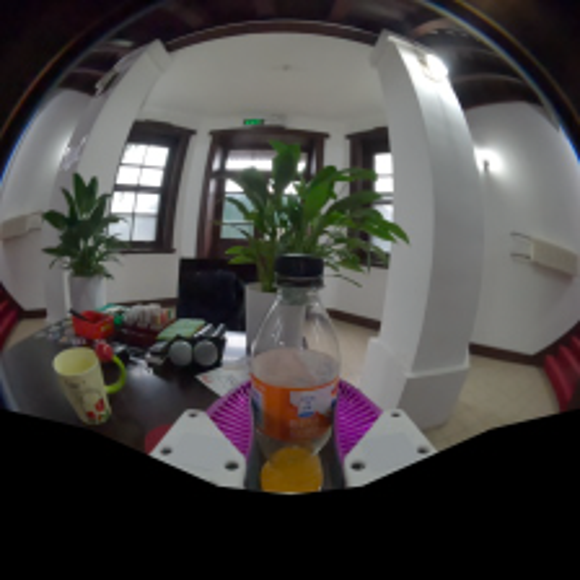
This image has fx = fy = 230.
Compare the depth of the surface at <304, 368> and the surface at <242, 242>. Which is farther?
A. the surface at <242, 242> B. the surface at <304, 368>
A. the surface at <242, 242>
How far is the surface at <301, 306> from me, looking through this camera?
A. 0.159m B. 0.367m C. 0.242m D. 0.105m
D. 0.105m
Roughly how far is the surface at <306, 418> from the surface at <293, 361> in the actual scene?
A. 0.051m B. 0.080m C. 0.032m D. 0.128m
C. 0.032m
Under 0.2m from the camera, the surface at <293, 361>?
A. No B. Yes
B. Yes
The surface at <293, 265> is how far from the surface at <301, 265>?
0.004m
Give the depth of the surface at <306, 418> relative to the camera.
A. 0.098m B. 0.157m
A. 0.098m
Distance from the surface at <301, 306> to the surface at <242, 242>?
A. 8.855m B. 4.251m
B. 4.251m
If I'm looking through this camera, how far away is the surface at <293, 265>?
A. 0.064m B. 0.163m C. 0.102m
C. 0.102m
